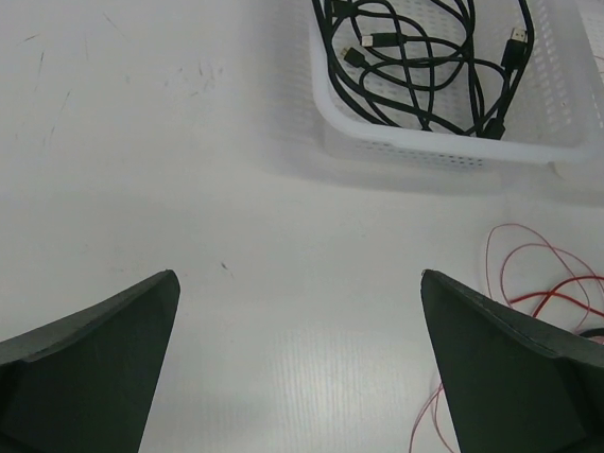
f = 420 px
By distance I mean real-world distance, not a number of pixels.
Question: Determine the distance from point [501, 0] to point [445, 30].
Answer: 6.7 cm

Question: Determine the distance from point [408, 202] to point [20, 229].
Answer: 35.2 cm

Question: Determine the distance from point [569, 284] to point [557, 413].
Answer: 43.7 cm

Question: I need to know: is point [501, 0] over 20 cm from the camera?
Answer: yes

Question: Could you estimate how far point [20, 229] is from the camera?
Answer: 34.0 cm

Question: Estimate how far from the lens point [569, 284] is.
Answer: 43.4 cm

